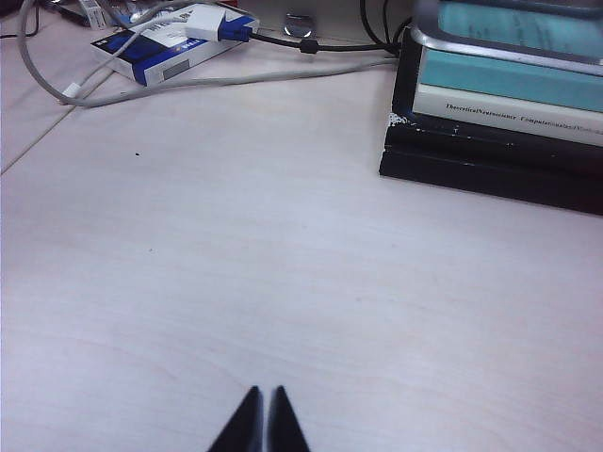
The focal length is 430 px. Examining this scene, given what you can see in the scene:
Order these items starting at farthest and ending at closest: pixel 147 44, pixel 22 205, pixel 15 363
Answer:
1. pixel 147 44
2. pixel 22 205
3. pixel 15 363

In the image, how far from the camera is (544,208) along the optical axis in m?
0.384

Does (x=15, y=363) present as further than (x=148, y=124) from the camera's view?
No

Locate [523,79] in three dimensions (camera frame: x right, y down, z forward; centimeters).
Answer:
(18.2, -12.2, 36.2)

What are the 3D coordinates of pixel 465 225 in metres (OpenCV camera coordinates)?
(0.135, 0.001, 0.364)

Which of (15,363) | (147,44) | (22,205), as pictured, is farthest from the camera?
(147,44)

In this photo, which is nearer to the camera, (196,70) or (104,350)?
(104,350)

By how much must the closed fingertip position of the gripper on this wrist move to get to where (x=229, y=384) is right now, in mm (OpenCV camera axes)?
(-38, 59, 163)

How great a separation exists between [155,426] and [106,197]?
20.2 cm

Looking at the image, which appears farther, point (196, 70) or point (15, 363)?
point (196, 70)

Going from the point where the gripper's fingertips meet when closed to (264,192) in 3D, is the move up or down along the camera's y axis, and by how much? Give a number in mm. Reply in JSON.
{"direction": "up", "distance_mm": 66}

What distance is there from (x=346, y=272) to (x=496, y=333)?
110 millimetres

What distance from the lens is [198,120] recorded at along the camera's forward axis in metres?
0.451

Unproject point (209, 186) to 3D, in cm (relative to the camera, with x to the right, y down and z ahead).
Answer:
(-8.6, -3.4, 38.0)

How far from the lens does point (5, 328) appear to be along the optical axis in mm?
277

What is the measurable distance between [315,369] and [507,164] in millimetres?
249

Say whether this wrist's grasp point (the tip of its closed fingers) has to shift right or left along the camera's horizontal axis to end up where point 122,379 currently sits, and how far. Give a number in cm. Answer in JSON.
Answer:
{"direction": "left", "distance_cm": 10.2}

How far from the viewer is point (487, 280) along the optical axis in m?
0.325

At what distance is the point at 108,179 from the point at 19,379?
0.182 meters

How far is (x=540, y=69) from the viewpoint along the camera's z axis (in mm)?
358

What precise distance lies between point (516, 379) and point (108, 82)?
1.625ft

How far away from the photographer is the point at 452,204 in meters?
0.382

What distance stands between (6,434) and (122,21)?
1.777 ft

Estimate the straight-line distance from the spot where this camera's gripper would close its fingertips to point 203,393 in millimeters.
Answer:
179

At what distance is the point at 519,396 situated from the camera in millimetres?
263

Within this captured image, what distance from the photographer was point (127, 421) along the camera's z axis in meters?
0.241

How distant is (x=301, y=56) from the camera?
0.563 metres
